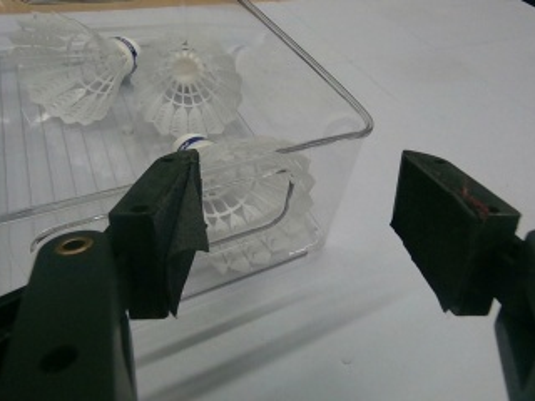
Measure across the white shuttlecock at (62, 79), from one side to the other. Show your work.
Actual span ~ 5.9 cm
Edge pixels: (50, 114), (82, 25)
Span in pixels = sqrt((82 - 50)**2 + (114 - 25)**2) = 95 px
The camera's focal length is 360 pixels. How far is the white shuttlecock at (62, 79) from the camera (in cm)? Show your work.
Distance from the camera = focal length * actual span / span in pixels = 360 * 5.9 / 95 = 22.4 cm
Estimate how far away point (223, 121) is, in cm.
23.4
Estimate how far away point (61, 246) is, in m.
0.072
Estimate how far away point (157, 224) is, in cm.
7.6
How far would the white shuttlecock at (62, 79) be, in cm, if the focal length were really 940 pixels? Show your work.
Distance from the camera = focal length * actual span / span in pixels = 940 * 5.9 / 95 = 58.4 cm
